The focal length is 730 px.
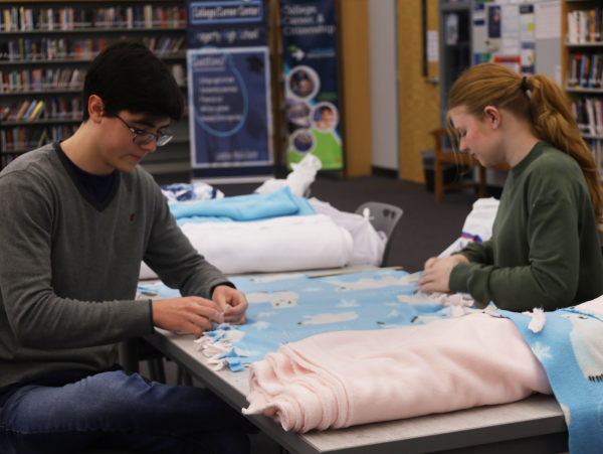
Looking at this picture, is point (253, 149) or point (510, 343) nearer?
point (510, 343)

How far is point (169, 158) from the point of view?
9633mm

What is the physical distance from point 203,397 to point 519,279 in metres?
0.72

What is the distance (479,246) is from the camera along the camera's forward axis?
6.57ft

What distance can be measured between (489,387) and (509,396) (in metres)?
0.04

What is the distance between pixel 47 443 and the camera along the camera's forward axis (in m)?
1.35

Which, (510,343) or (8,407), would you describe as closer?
(510,343)

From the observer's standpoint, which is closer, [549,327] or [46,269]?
[549,327]

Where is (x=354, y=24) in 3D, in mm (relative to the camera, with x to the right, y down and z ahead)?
(630, -2413, 8672)

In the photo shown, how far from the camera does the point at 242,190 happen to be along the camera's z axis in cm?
775

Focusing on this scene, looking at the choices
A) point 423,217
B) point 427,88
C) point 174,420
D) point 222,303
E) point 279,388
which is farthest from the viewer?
point 427,88

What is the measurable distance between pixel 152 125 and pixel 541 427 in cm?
98

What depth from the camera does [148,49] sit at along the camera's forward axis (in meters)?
1.55

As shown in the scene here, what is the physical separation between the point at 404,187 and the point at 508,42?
1959 millimetres

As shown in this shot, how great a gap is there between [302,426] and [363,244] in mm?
1840

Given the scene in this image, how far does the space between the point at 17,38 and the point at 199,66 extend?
2.52 m

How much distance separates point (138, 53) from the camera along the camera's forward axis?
1524 mm

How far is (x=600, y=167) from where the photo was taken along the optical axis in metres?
5.71

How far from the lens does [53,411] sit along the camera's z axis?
1346mm

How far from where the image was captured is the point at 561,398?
3.59 feet

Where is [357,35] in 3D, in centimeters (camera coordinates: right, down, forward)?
(67, -230, 873)

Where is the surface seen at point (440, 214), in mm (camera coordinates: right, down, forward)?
(1230, -107, 6414)

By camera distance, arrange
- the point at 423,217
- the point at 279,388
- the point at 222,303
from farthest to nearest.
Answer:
the point at 423,217 → the point at 222,303 → the point at 279,388
